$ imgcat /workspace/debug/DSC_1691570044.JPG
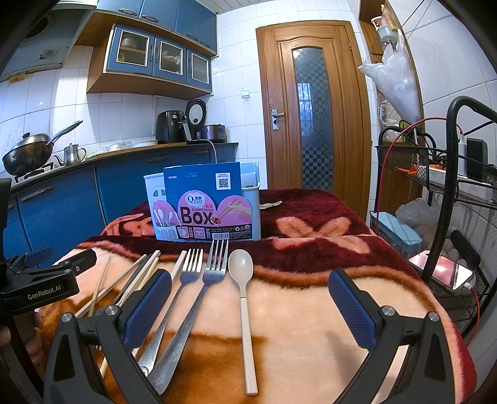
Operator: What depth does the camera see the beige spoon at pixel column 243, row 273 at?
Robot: Somewhere near 19.8 centimetres.
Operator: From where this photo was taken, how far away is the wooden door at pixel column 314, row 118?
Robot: Maybe 127.7 centimetres.
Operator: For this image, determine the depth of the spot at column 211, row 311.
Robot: I'd say 15.6 centimetres.
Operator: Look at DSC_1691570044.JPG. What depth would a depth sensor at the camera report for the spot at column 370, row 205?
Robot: About 131.2 centimetres from the camera.
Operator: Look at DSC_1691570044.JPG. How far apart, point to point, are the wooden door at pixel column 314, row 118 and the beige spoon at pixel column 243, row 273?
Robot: The distance is about 144.6 centimetres.
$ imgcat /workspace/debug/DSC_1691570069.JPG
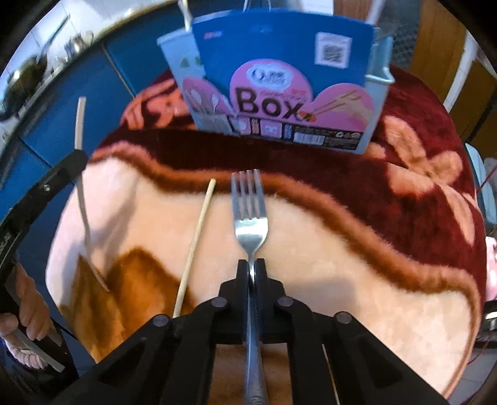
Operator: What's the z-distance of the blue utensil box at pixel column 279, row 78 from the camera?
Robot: Maybe 10.3 centimetres.
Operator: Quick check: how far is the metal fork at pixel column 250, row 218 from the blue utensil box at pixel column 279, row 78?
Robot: I get 10.2 centimetres.
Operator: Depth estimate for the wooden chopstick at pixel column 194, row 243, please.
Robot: I'd estimate 13.7 centimetres.
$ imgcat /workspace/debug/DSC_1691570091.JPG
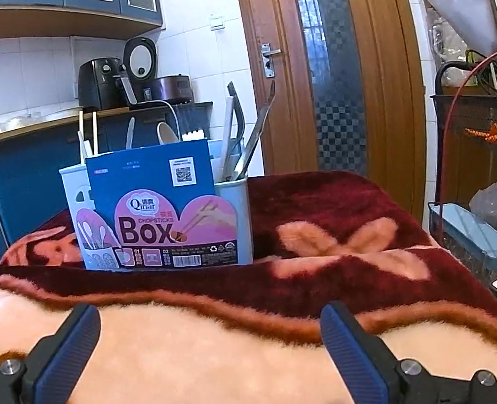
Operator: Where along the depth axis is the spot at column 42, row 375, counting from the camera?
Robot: 5.8 centimetres from the camera.
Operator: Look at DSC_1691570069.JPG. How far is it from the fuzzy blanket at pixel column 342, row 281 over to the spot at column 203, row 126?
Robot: Looks like 19.3 centimetres.
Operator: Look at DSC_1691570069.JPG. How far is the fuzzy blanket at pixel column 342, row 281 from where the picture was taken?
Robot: The fuzzy blanket at pixel column 342, row 281 sits about 11.2 centimetres away.
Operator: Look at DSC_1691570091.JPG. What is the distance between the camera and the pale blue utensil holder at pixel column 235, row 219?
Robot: Somewhere near 27.1 centimetres.
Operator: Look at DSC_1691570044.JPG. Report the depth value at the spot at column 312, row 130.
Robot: Depth: 131.5 centimetres.
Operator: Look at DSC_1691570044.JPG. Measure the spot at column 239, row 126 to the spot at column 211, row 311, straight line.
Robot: Estimated: 164.9 centimetres.
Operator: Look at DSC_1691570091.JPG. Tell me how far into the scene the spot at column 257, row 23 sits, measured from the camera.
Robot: It's roughly 136.1 centimetres from the lens.
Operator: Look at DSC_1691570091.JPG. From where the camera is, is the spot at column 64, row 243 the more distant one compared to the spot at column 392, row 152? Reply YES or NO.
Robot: NO
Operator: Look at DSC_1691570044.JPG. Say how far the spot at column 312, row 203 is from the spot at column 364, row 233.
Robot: Close to 16.1 centimetres.
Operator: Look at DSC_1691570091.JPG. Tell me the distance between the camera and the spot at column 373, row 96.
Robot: About 131.8 centimetres from the camera.
